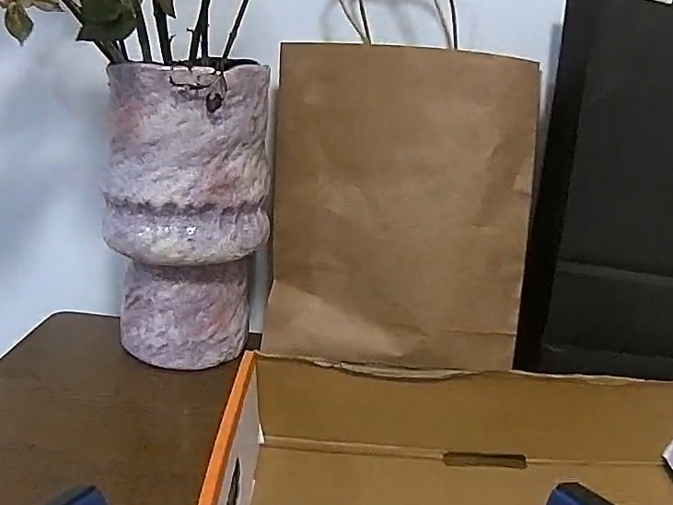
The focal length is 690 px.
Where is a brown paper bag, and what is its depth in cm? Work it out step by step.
Position in the image: (406, 204)
Opposite edges: (276, 143), (532, 163)
Size in the image = √((532 − 276)² + (163 − 143)²) = 257 px
Physical size ≈ 20.2 cm
Depth = focal length × physical size / size in the image = 690 × 20.2 / 257 = 54.2 cm
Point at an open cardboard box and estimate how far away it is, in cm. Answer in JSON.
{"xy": [516, 393], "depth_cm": 43.6}
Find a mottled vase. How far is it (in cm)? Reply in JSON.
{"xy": [190, 217], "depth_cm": 48.5}
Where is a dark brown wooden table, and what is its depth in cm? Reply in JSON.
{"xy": [75, 434], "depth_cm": 44.6}
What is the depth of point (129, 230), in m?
0.491
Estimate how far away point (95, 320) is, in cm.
62.3
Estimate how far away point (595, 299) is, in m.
0.479
